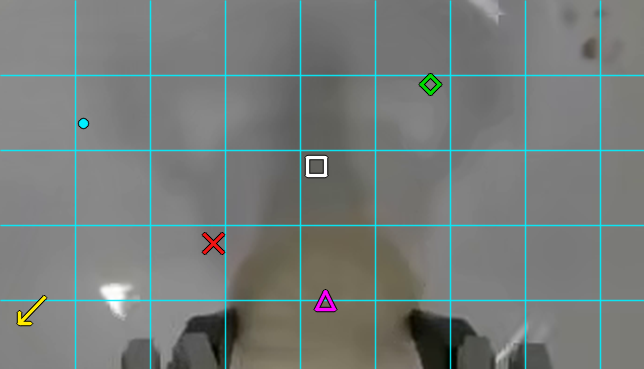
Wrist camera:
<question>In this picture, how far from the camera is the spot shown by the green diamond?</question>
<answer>Depth: 0.295m.</answer>
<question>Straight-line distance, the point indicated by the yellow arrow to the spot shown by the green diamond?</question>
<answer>Approximately 0.221m.</answer>
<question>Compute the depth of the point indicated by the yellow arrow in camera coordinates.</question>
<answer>Looks like 0.272m.</answer>
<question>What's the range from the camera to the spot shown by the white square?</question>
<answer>Its depth is about 0.291m.</answer>
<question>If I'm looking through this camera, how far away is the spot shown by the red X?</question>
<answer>Roughly 0.285m from the viewpoint.</answer>
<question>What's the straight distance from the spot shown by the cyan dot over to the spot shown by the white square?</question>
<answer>About 0.109m, straight-line.</answer>
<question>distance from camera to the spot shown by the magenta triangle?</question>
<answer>0.234m from the camera.</answer>
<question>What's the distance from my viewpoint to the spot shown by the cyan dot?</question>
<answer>Close to 0.272m.</answer>
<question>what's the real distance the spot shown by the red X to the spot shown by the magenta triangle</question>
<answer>That's roughly 0.075m.</answer>
